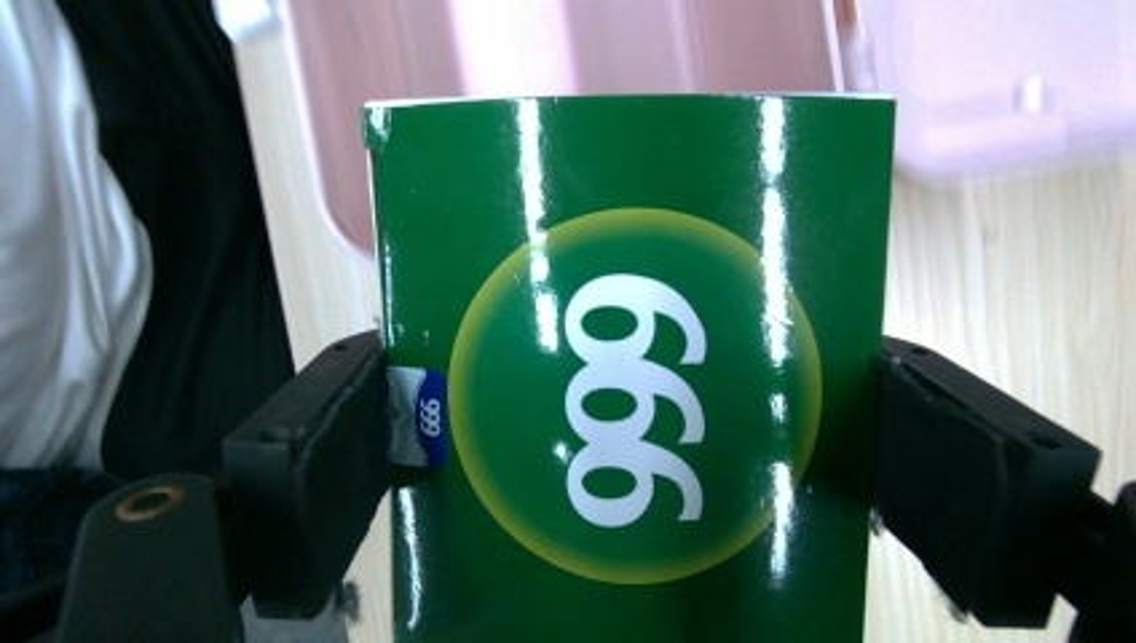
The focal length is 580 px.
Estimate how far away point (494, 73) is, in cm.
28.0
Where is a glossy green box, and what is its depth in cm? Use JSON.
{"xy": [633, 239], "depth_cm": 8.0}
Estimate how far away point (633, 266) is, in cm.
8.0
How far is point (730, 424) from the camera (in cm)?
8.3
